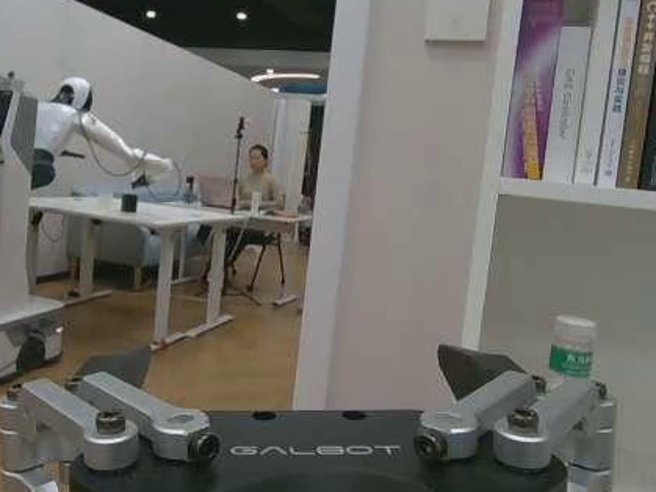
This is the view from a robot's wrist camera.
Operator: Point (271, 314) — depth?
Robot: It's about 452 centimeters away.
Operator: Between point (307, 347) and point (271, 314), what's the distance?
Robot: Approximately 357 centimeters.
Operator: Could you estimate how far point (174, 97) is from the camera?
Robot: Roughly 578 centimeters.
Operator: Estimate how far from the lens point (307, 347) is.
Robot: It's 99 centimeters away.
